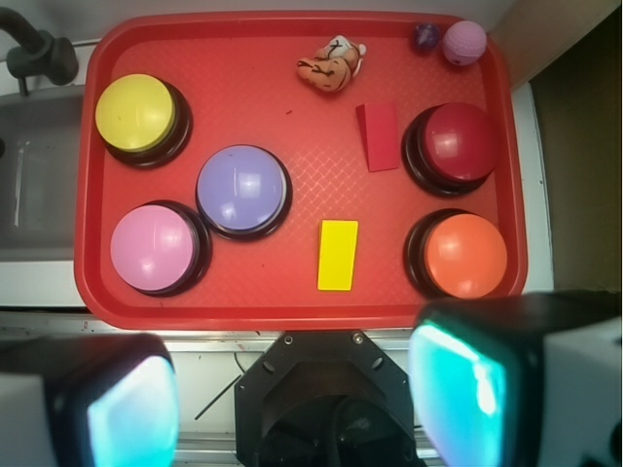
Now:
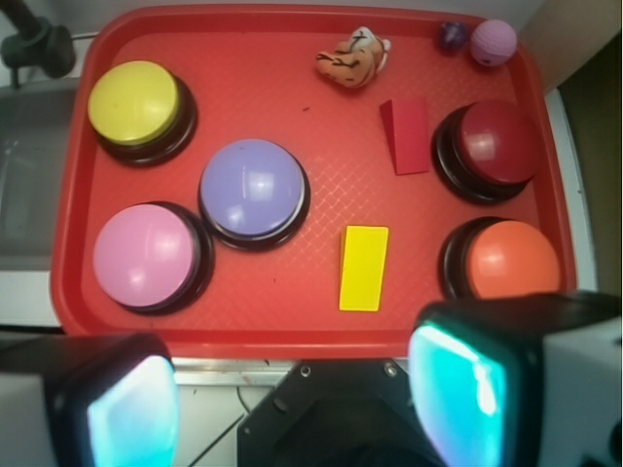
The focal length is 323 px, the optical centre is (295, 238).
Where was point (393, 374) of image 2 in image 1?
[360, 341]
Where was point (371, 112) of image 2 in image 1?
[348, 114]
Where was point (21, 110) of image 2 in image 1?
[33, 116]
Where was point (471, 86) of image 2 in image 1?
[442, 85]
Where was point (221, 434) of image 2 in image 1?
[222, 390]
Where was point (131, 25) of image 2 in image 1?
[128, 35]
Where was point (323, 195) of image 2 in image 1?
[304, 191]
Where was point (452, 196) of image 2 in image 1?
[418, 189]
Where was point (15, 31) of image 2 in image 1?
[17, 44]
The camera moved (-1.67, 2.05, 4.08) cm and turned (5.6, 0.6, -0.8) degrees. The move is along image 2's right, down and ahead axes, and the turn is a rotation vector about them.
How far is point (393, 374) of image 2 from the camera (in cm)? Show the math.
Same point in image 1: (360, 341)
Lens distortion: small
Without the rotation = (360, 341) rotated by (-5.6, -0.6, 0.8) degrees = (357, 378)
Shift in x = 357 - 393 = -36 px
Pixels from centre = 357 - 295 = 62 px
Depth = (focal length * move right - pixels from centre * move ahead) / shift = (323 * (-1.67) - 62 * 4.08) / (-36) = (-539.41 - 252.96) / (-36) = -792.37 / (-36) = 22.0 cm
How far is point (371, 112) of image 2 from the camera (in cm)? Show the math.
Same point in image 1: (348, 114)
Lens distortion: small
Without the rotation = (348, 114) rotated by (-5.6, -0.6, 0.8) degrees = (344, 150)
Shift in y = 150 - 112 = 38 px
Pixels from centre = 150 - 238 = -88 px
Depth = (focal length * move down - pixels from centre * move ahead) / shift = (323 * 2.05 - (-88) * 4.08) / 38 = (662.15 - (-359.04)) / 38 = 1021.19 / 38 = 26.9 cm
